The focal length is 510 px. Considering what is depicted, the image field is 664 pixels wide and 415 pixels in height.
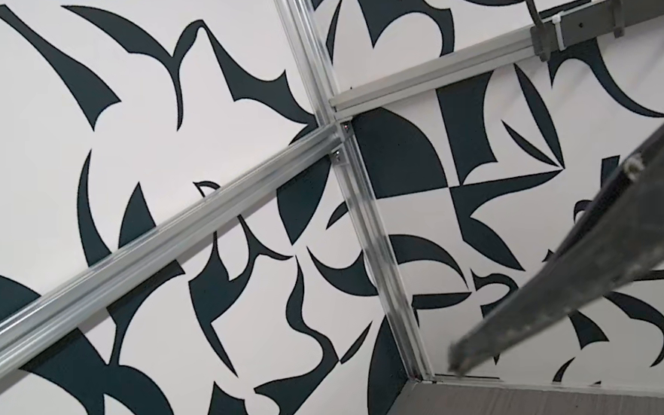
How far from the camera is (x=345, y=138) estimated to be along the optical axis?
0.79 metres

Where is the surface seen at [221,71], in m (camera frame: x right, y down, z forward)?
(-0.130, -0.149, 0.655)

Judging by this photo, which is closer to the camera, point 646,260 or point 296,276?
point 646,260

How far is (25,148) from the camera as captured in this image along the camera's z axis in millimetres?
467

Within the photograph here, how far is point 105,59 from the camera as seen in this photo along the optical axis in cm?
53.8

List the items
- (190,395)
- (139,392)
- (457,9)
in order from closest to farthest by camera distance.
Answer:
(139,392) → (190,395) → (457,9)

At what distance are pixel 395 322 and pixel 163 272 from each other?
44.4 centimetres

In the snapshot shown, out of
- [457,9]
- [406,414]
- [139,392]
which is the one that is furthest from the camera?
[406,414]

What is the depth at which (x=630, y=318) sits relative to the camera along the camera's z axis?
65.7 centimetres

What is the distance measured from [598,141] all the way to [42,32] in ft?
1.95

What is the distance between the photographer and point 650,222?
0.253 feet

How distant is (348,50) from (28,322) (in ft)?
1.70

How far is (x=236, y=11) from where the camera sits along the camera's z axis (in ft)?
2.25

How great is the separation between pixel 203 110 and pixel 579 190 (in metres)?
0.47

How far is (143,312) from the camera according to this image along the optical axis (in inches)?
20.71

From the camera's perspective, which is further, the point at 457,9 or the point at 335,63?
the point at 335,63

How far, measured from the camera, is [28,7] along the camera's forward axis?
1.613ft

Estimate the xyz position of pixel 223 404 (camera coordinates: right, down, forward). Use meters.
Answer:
(-0.126, 0.220, 0.583)

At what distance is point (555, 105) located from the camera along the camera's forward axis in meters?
0.62

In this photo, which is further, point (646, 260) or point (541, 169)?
point (541, 169)

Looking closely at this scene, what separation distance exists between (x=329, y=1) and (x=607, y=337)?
0.59 m

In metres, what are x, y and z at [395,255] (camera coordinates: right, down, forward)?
(0.111, 0.079, 0.839)

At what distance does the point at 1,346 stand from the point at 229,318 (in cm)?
25.1
